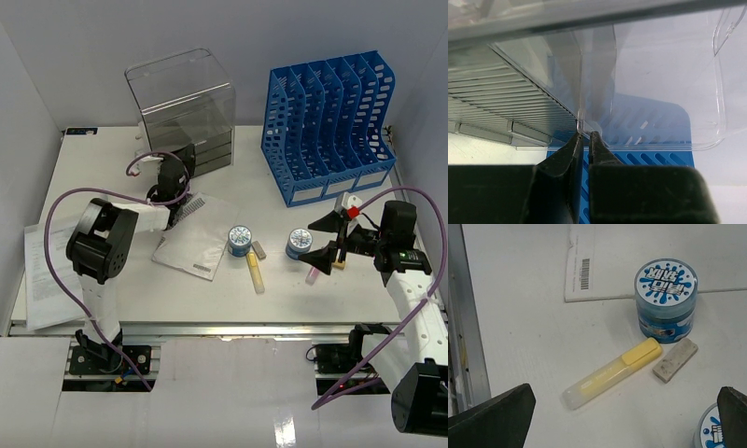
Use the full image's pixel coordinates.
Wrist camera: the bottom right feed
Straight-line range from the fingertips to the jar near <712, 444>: 12.6 centimetres.
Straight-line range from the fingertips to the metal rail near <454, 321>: 35.6 centimetres.
